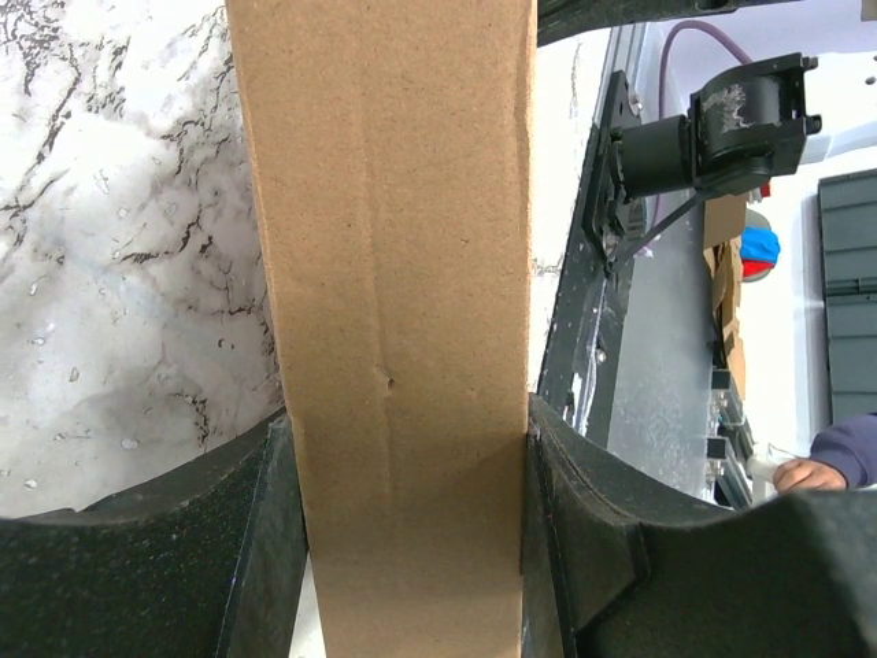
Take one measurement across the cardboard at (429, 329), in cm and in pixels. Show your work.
Real size ≈ 4.8 cm
Endpoints: (276, 329), (526, 329)
Size in pixels = 526 − 276 = 250 px
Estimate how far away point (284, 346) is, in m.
0.105
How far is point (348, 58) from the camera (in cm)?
8.5
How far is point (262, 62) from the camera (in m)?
0.085
